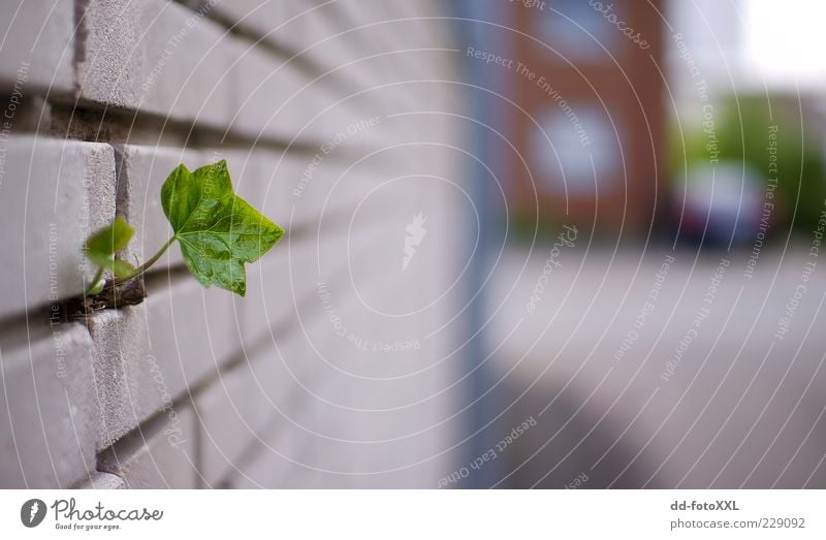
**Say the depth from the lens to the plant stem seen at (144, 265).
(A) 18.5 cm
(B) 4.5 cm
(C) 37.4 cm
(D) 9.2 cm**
C

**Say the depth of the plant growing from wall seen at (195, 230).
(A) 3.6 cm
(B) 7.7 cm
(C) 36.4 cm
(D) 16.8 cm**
C

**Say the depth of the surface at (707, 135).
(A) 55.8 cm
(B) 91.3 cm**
A

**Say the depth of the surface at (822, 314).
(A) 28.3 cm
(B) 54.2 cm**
B

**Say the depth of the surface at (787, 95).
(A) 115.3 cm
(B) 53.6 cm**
B

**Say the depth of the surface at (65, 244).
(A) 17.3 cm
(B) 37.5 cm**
B

